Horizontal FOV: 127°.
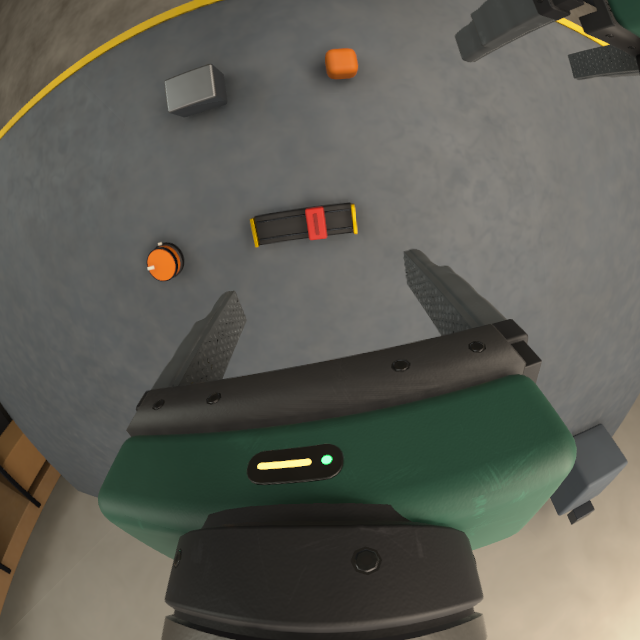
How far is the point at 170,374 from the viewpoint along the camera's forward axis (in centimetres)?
11.0

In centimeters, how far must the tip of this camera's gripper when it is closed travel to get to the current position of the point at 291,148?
32.2

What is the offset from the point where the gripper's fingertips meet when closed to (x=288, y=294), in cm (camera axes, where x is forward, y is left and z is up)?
(32.9, 5.7, 2.4)

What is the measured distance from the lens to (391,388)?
0.205 ft

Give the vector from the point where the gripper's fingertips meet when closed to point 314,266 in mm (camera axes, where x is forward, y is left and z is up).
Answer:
(303, 10, 70)

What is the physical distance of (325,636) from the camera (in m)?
0.019

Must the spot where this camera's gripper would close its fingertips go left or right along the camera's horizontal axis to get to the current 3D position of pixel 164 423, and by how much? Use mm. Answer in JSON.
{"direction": "left", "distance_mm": 44}

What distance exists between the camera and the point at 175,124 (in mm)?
359

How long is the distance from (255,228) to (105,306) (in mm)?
407

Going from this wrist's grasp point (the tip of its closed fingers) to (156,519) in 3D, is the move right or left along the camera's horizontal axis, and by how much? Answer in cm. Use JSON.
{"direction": "left", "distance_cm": 3.5}

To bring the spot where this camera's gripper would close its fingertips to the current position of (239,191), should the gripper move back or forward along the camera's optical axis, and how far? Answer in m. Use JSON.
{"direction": "forward", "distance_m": 0.239}

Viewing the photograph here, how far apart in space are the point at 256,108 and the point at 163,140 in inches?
6.61

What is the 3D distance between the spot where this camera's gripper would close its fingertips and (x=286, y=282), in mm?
326

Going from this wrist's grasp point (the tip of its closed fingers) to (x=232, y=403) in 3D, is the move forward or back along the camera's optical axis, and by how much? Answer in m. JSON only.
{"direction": "back", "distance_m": 0.114}

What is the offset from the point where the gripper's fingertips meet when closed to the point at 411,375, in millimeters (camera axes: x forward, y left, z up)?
(-120, -21, -34)

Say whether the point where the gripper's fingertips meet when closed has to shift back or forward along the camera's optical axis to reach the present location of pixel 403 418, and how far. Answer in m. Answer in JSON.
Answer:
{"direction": "back", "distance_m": 0.131}

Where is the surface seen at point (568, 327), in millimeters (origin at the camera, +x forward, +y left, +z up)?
(546, -635, -19)

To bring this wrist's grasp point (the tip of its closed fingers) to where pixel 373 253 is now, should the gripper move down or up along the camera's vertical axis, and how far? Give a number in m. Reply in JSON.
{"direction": "up", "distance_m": 0.091}

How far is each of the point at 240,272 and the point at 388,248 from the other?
260mm

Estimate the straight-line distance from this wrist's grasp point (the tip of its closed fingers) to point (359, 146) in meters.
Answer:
0.326
